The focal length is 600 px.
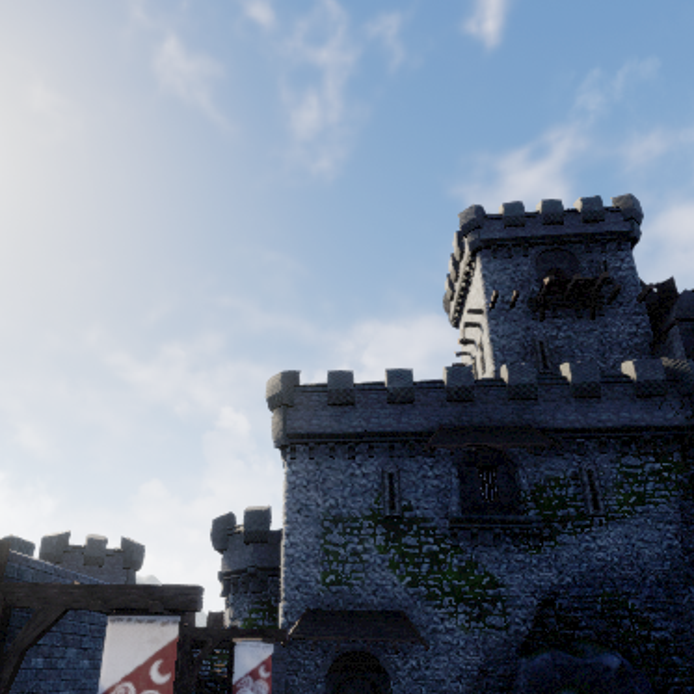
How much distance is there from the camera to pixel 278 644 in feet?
83.0

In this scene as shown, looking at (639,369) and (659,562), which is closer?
(659,562)

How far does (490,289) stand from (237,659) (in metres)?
30.7

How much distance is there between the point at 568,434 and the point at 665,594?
7956mm

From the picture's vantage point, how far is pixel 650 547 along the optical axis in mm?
27241

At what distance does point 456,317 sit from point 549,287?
40.1 feet

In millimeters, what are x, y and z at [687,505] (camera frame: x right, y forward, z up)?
(15361, 28069, -7398)

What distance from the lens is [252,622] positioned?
30464 mm

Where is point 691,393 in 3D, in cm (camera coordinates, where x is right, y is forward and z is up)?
(1632, 3018, -247)

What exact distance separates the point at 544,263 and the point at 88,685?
125ft

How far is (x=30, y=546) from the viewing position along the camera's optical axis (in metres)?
16.5

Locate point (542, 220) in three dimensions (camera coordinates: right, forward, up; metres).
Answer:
(12.91, 42.84, 8.19)

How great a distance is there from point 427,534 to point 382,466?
3.95 meters

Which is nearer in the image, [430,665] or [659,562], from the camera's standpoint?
[430,665]

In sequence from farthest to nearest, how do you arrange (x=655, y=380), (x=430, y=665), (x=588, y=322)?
(x=588, y=322) → (x=655, y=380) → (x=430, y=665)

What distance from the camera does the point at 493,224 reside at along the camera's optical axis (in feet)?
141

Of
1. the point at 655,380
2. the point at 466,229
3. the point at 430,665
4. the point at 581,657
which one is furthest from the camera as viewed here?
the point at 466,229

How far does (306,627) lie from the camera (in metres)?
25.2

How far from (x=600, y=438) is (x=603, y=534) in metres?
4.68

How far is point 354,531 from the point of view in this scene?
27.9 m

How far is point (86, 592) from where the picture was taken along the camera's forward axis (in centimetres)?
787

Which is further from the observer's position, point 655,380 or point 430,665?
point 655,380

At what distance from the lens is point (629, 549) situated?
27.2m
